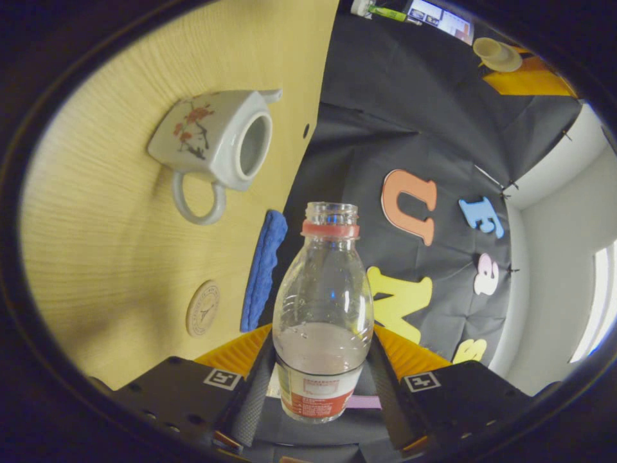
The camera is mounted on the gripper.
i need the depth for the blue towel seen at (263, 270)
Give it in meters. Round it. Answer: Maybe 0.53 m.
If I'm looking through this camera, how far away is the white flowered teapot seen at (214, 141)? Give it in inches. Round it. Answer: Close to 4 in.
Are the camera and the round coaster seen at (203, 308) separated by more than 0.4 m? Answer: no
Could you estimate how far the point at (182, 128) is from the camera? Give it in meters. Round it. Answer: Estimated at 0.10 m.
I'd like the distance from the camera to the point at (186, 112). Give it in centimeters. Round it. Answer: That's 10 cm.
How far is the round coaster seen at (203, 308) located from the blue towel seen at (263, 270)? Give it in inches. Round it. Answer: About 10 in.
